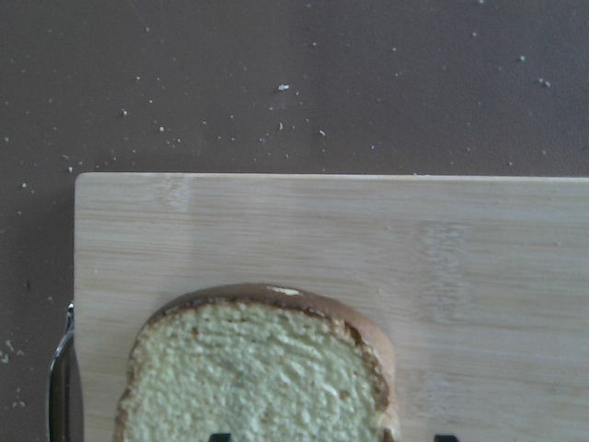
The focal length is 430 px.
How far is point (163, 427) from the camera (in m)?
0.166
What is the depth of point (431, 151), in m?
0.175
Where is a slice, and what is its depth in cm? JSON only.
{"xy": [259, 363], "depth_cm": 15.8}
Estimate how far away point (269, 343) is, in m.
0.157
